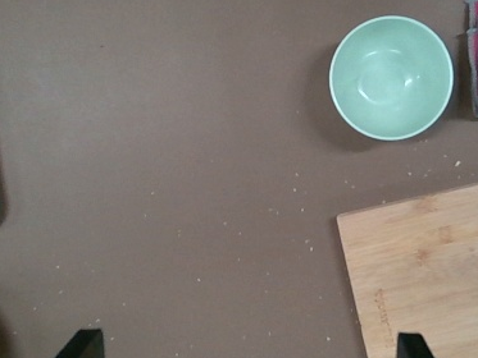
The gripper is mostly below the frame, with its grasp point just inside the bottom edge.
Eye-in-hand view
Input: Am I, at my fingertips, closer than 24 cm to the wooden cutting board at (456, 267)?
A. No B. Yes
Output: A
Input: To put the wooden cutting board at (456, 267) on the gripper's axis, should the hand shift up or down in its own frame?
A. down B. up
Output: A
